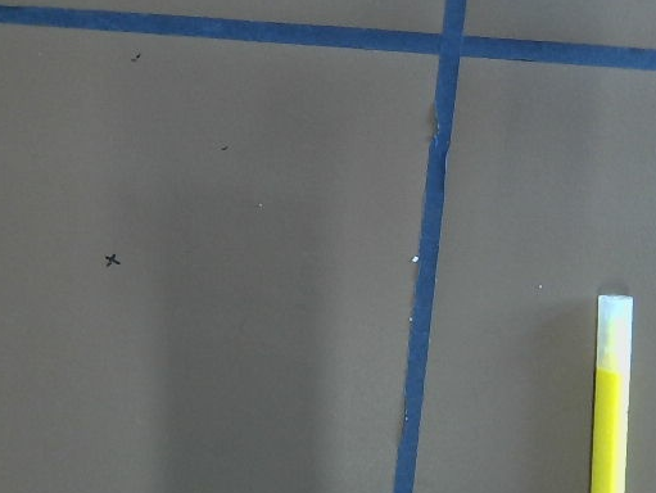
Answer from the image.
Input: What is the depth value of point (573, 483)?
Output: 30.6 cm
Input: How far off is point (48, 175) from point (32, 435)?
Output: 14.4 cm
Input: Estimate the camera's range to point (31, 340).
Output: 32.7 cm
Input: Report the depth value at point (426, 419).
Output: 31.0 cm
Input: I want to know how far point (32, 433) is from the camera.
Output: 33.2 cm
